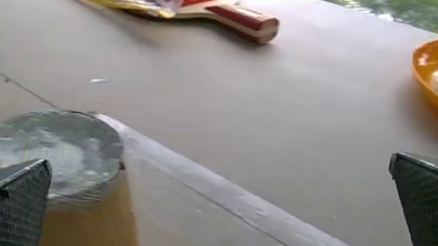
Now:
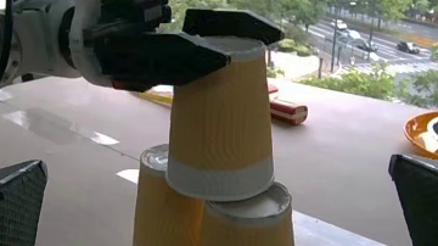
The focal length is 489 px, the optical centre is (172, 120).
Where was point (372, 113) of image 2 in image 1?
[362, 34]
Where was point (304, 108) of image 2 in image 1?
[275, 23]
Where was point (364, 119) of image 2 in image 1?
[346, 41]
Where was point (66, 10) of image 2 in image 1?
out of view
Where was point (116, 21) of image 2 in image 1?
out of view
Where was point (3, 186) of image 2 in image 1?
on the gripper
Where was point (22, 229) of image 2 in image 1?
on the gripper
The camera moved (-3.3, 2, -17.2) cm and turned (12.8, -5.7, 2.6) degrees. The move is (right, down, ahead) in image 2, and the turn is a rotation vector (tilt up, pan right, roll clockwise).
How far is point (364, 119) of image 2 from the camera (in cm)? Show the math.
Same point in image 1: (346, 41)
Lens distortion: small
With the camera's turn undone = (346, 41) rotated by (-12.8, 5.7, -2.6) degrees = (399, 141)
Disparity in x = 399 - 364 = 35 px
Pixels from centre = 399 - 172 = 227 px
Depth = (focal length × move right - pixels from centre × move ahead) / disparity = (489 × (-3.3) - 227 × (-17.2)) / 35 = (-1613.7 - (-3904.4)) / 35 = 2290.7 / 35 = 65.4 cm
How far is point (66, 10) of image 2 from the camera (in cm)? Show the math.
Same point in image 1: out of view, so can't triangulate
Estimated depth ≈ 32.7 cm
